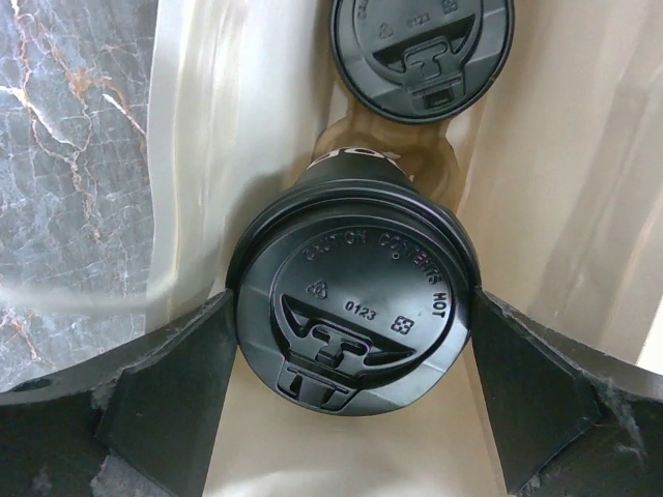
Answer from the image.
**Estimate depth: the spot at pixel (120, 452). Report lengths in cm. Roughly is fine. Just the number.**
8

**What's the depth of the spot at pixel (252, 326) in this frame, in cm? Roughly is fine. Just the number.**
15

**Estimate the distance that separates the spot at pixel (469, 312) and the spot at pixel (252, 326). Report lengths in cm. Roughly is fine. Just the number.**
7

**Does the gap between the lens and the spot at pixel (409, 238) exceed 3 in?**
yes

